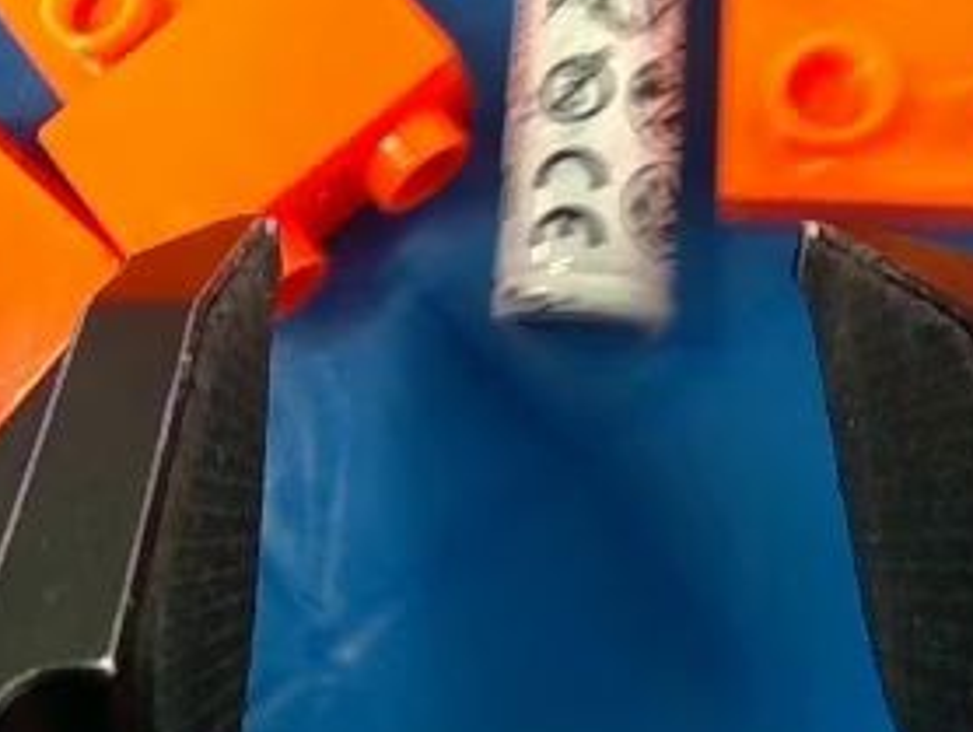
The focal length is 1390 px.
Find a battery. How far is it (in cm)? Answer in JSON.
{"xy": [596, 92], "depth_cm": 11.2}
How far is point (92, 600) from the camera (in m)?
0.062
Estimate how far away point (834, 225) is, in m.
0.100
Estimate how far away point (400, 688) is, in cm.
11.1
